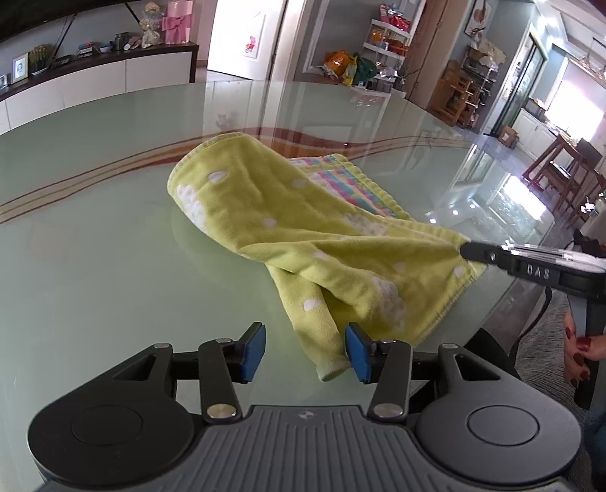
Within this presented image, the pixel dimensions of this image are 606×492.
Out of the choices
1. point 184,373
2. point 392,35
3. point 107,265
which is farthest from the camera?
point 392,35

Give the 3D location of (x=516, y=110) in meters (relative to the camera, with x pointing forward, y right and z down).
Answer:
(3.603, 3.900, -2.857)

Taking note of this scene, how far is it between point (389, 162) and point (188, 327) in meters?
0.35

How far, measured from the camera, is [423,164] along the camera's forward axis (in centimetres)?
41.7

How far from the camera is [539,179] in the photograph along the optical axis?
2.83m

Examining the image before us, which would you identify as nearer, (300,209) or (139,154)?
(300,209)

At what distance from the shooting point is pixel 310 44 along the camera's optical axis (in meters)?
1.81

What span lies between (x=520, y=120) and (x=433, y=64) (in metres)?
2.45

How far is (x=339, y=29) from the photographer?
1.78 m

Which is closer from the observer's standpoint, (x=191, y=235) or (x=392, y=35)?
(x=191, y=235)

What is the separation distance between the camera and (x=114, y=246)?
183 mm

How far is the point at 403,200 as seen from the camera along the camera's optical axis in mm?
318

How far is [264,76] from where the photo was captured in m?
2.14

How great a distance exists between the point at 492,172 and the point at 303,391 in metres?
0.64

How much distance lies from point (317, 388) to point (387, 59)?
2.87 m

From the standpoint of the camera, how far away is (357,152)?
0.38 m

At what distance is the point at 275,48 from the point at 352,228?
2.51 meters

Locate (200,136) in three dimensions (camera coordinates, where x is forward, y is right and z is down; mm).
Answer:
(319, -133, -162)

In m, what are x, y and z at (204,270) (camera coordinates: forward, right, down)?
(0.189, -0.070, 0.004)

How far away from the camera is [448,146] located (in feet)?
1.77

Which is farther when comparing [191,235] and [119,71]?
[119,71]

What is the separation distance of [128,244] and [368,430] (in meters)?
0.21

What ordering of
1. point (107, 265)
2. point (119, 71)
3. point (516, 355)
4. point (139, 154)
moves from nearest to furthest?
point (107, 265) < point (139, 154) < point (516, 355) < point (119, 71)
